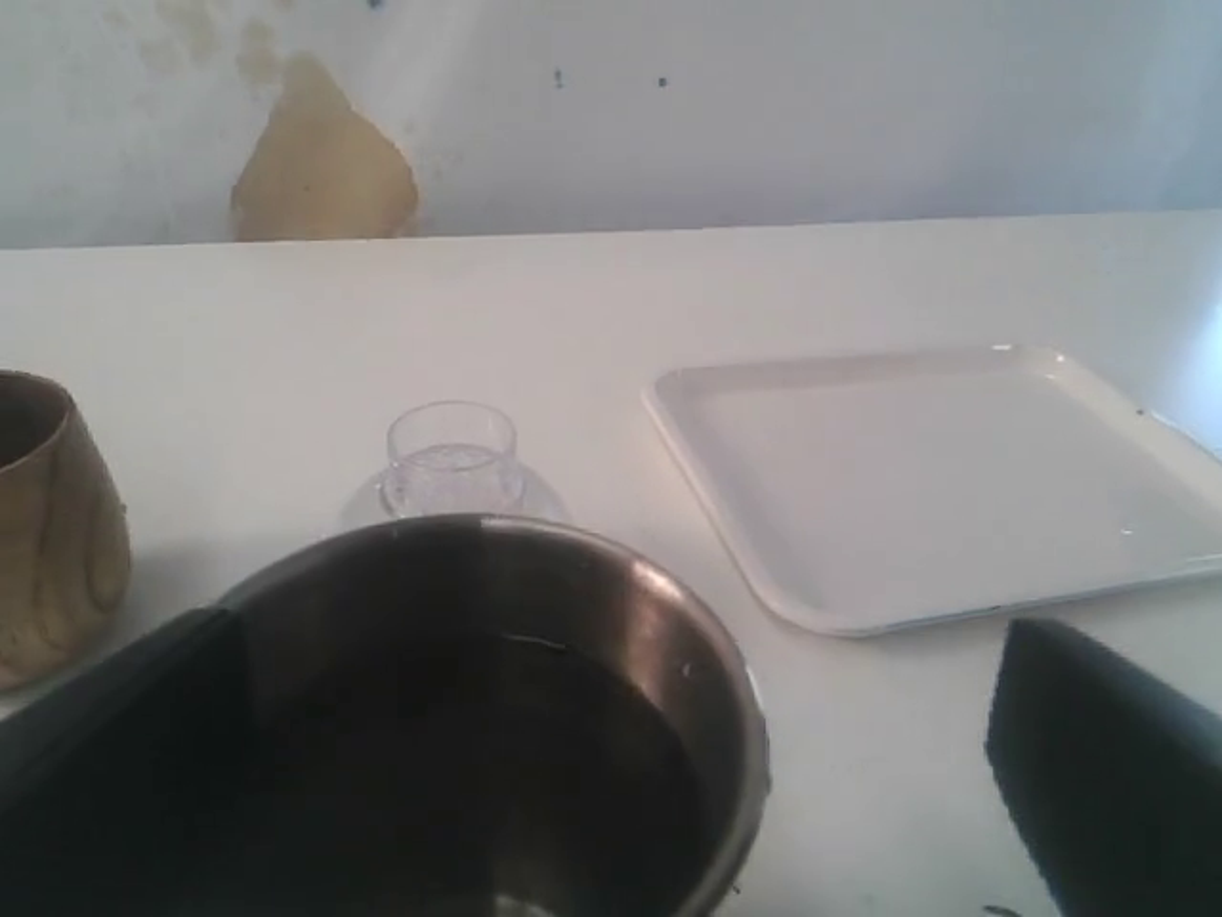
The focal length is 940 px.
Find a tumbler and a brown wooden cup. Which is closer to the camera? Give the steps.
Tumbler: at (453, 459), depth ≈ 29.0 cm
Brown wooden cup: at (48, 528), depth ≈ 26.3 cm
Compare the depths: 26.3 < 29.0
Closer to the camera: brown wooden cup
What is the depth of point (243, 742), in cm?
11.8
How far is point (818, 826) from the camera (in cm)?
25.9
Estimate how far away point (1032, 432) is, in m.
0.449
